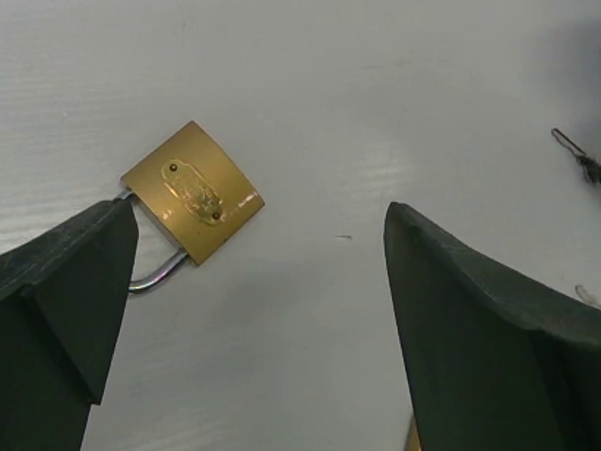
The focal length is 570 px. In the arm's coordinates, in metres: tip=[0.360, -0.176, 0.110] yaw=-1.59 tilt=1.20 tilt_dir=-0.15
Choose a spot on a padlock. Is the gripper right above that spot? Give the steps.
Padlock: pixel (193, 194)
Spot straight below the gripper: (197, 245)
Error right in the picture ≈ -0.003 m
Error up in the picture ≈ 0.020 m
Picture right, in the arm's axes = (cos(yaw), sin(yaw)) = (cos(-1.59), sin(-1.59)) = (-0.019, -1.000)
Picture up, in the arm's axes = (-sin(yaw), cos(yaw)) = (1.000, -0.019)
Move = error right × picture right + error up × picture up = -0.003 × (-0.019, -1.000) + 0.020 × (1.000, -0.019) = (0.020, 0.003) m
Target = tip + move = (0.360, -0.176) + (0.020, 0.003) = (0.380, -0.173) m
Length of the move = √(0.020² + 0.003²) = 0.02022 m
Lined up (within 0.02 m)? 0.02022 ≥ 0.02, so no
